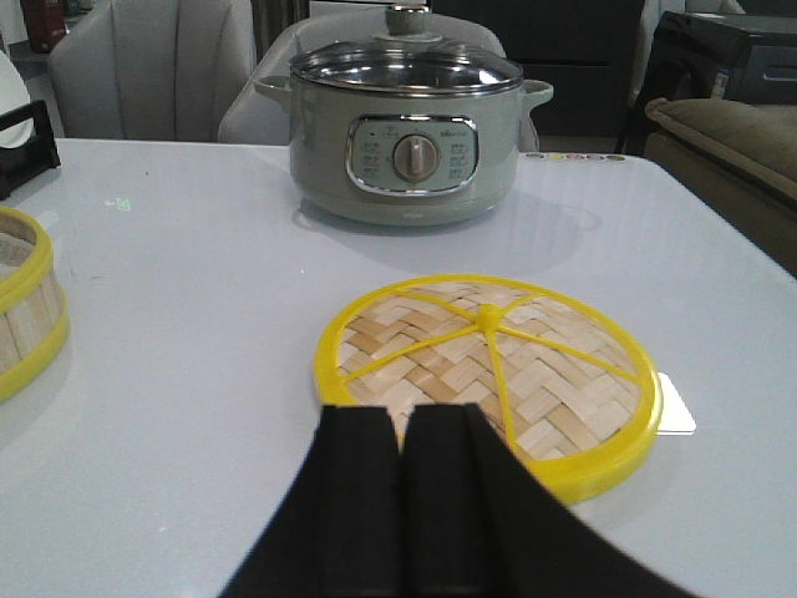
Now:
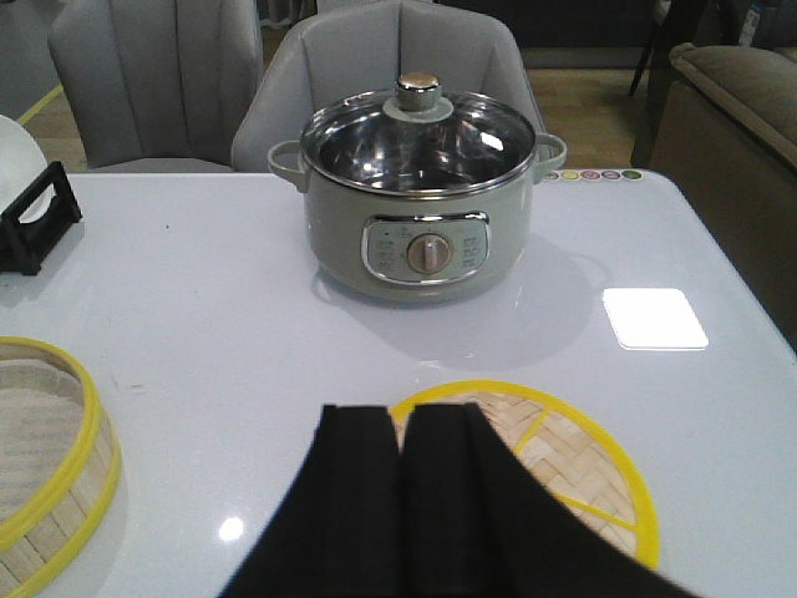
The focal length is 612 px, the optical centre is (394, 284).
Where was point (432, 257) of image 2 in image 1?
[419, 160]
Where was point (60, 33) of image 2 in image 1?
[61, 54]
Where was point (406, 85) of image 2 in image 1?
[396, 7]
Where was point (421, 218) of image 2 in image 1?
[408, 117]
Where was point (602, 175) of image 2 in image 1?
[586, 157]
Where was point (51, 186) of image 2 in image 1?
[32, 121]
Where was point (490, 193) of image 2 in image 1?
[476, 99]
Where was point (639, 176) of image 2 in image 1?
[623, 159]
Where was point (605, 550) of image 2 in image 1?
on the gripper
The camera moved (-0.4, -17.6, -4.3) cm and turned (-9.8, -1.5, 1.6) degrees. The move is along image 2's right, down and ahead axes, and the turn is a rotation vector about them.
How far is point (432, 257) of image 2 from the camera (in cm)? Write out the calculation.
Match in image 1: (419, 160)
Lens distortion: small
With the camera's turn undone = (419, 160) rotated by (9.8, 1.5, -1.6) degrees = (432, 45)
Parallax in y = 45 - 257 = -212 px
Pixels from centre = 45 - 284 = -239 px
Depth = (focal length * move down - pixels from centre * move ahead) / parallax = (612 * (-17.6) - (-239) * (-4.3)) / (-212) = (-10771.2 - 1027.7) / (-212) = -11798.9 / (-212) = 55.7 cm
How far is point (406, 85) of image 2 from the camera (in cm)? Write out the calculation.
Match in image 1: (396, 7)
Lens distortion: small
With the camera's turn undone = (396, 7) rotated by (9.8, 1.5, -1.6) degrees = (403, -131)
Parallax in y = -131 - 85 = -216 px
Pixels from centre = -131 - 284 = -415 px
Depth = (focal length * move down - pixels from centre * move ahead) / parallax = (612 * (-17.6) - (-415) * (-4.3)) / (-216) = (-10771.2 - 1784.5) / (-216) = -12555.7 / (-216) = 58.1 cm
